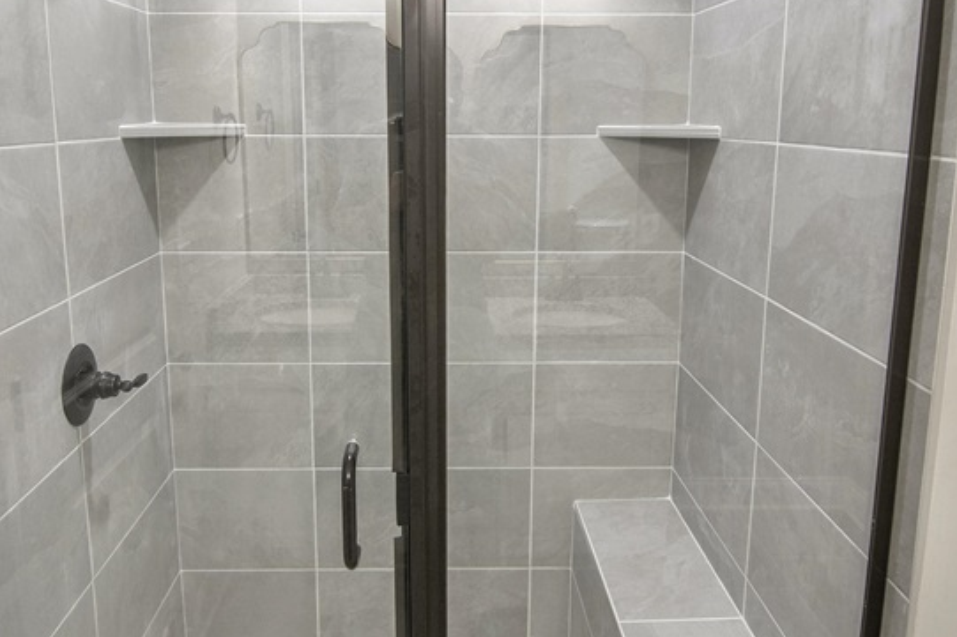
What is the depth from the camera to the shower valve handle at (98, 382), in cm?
152.9
